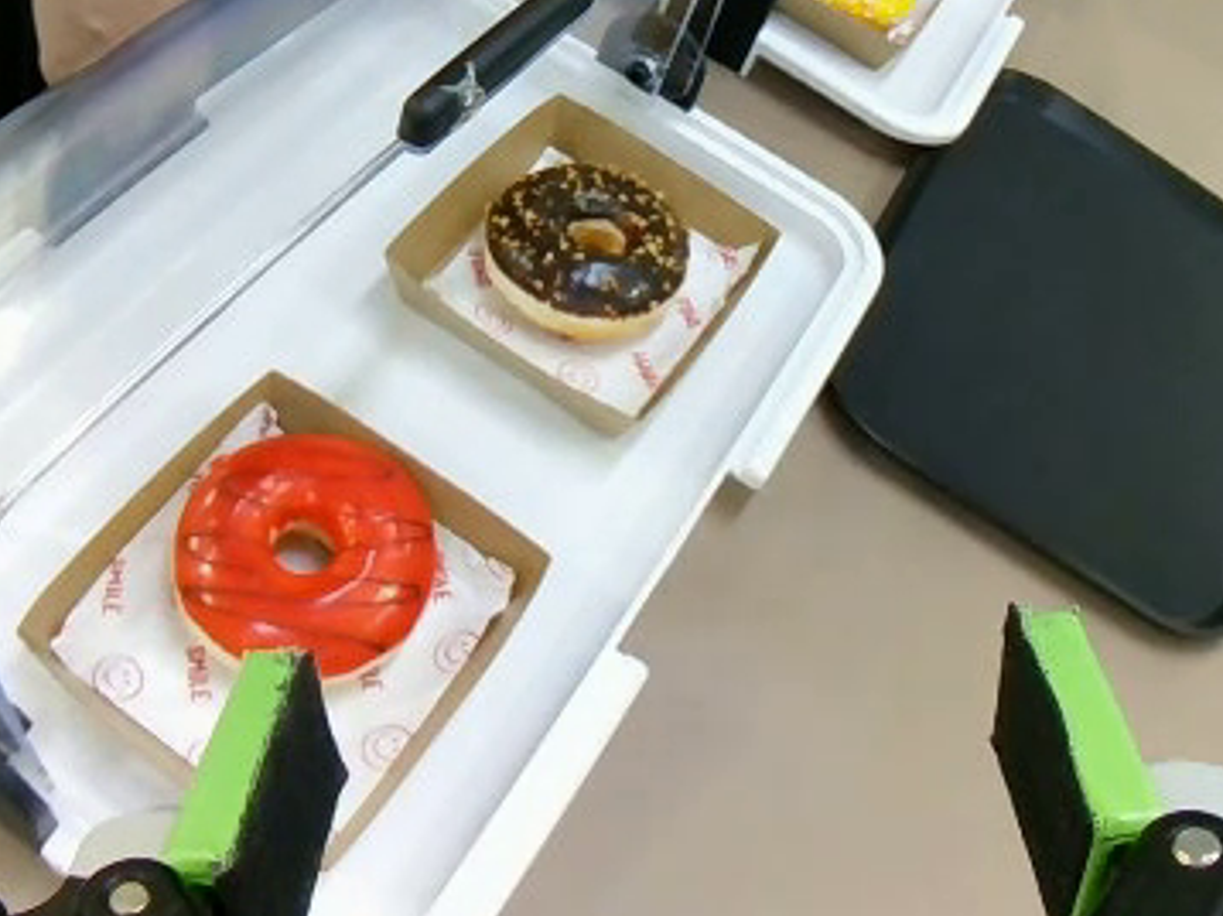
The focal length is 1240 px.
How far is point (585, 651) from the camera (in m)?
0.449
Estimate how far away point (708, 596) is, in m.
0.488
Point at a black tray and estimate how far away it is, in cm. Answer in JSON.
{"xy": [1067, 357], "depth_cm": 63.1}
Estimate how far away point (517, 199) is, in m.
0.557
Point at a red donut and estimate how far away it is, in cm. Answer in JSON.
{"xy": [333, 490], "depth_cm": 43.3}
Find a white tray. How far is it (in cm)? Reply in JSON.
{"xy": [613, 507], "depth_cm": 49.4}
